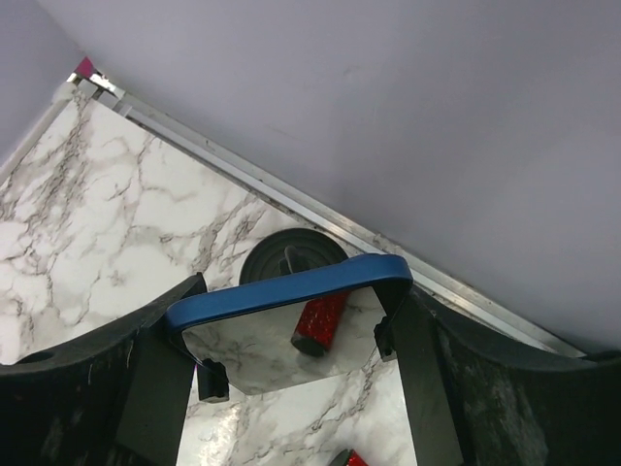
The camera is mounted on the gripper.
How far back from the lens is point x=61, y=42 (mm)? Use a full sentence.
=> The camera sees point x=61, y=42 at a depth of 393 millimetres.
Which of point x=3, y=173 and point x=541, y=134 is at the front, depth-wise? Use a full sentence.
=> Out of point x=3, y=173 and point x=541, y=134, closest to the camera is point x=541, y=134.
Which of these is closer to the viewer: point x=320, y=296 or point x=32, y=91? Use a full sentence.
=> Of point x=32, y=91 and point x=320, y=296, the one nearer the lens is point x=320, y=296.
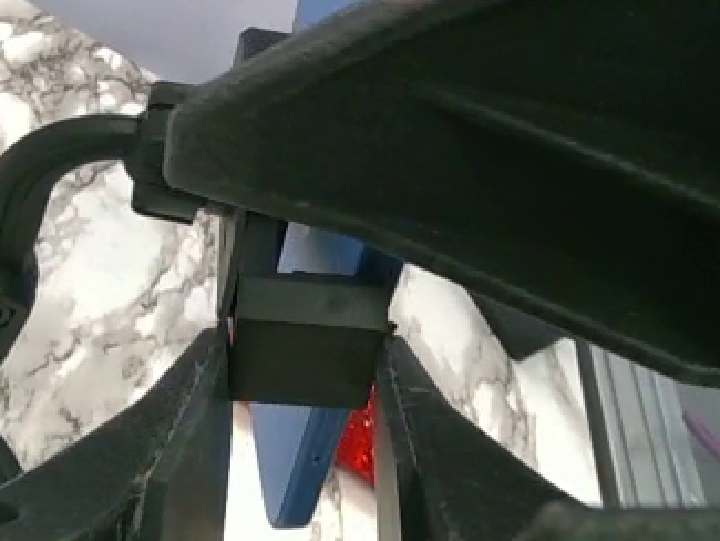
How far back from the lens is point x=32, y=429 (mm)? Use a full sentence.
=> The camera sees point x=32, y=429 at a depth of 334 millimetres.
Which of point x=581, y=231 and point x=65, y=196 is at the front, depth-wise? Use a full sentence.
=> Out of point x=581, y=231 and point x=65, y=196, closest to the camera is point x=581, y=231.
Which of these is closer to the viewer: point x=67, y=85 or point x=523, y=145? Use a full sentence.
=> Of point x=523, y=145 and point x=67, y=85, the one nearer the lens is point x=523, y=145.
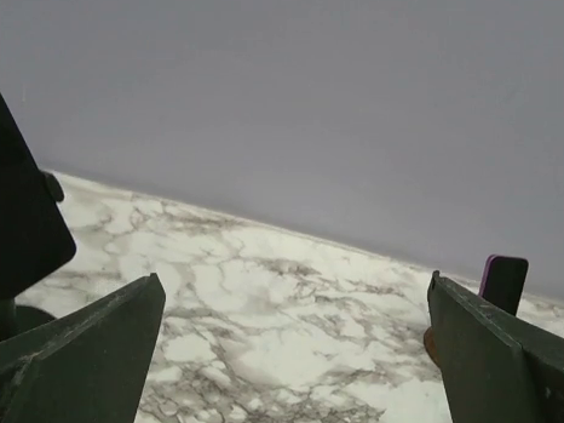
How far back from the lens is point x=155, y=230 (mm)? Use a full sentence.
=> The camera sees point x=155, y=230 at a depth of 681 millimetres.
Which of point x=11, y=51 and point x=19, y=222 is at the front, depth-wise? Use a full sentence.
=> Out of point x=11, y=51 and point x=19, y=222, closest to the camera is point x=19, y=222.
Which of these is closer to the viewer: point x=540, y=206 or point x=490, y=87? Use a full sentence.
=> Of point x=490, y=87 and point x=540, y=206, the one nearer the lens is point x=490, y=87.
